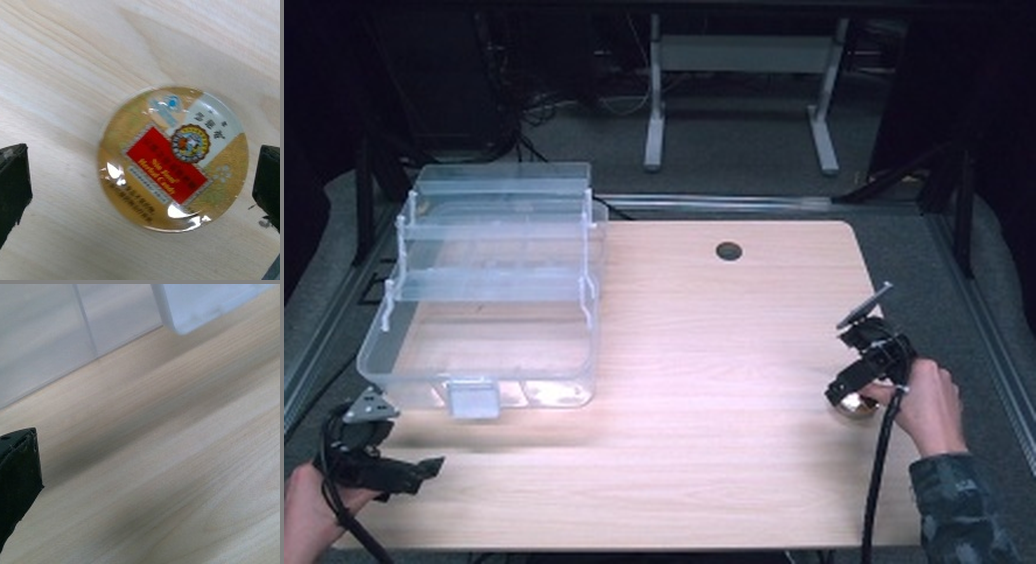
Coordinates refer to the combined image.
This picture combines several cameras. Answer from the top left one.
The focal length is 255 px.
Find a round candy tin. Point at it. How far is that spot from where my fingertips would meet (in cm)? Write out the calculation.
Where the fingertips would meet: at (139, 154), depth ~ 11.2 cm
Round candy tin: at (173, 159), depth ~ 11.9 cm
Ahead = object depth - fingertip depth = 11.9 - 11.2 = 0.7 cm
Right of the fingertips ~ 1.6 cm
Down from the fingertips ~ 0.3 cm
Distance = sqrt(ahead**2 + right**2 + down**2) = sqrt(0.7**2 + 1.6**2 + 0.3**2) = 1.8 cm
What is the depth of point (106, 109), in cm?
14.0
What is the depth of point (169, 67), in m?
0.14
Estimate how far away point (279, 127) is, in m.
0.14
